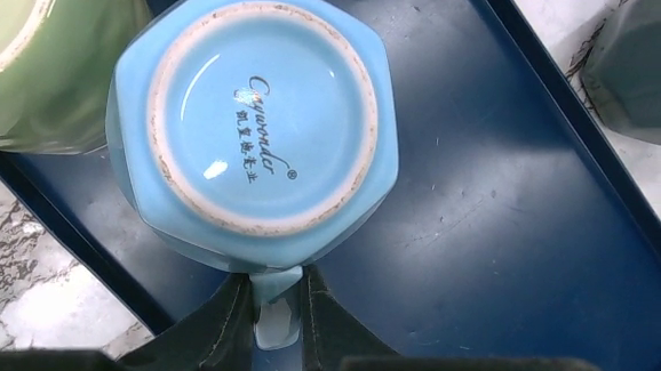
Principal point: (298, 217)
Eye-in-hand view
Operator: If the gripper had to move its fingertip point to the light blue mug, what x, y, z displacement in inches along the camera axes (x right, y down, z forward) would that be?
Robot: (-0.1, -1.5, -2.2)
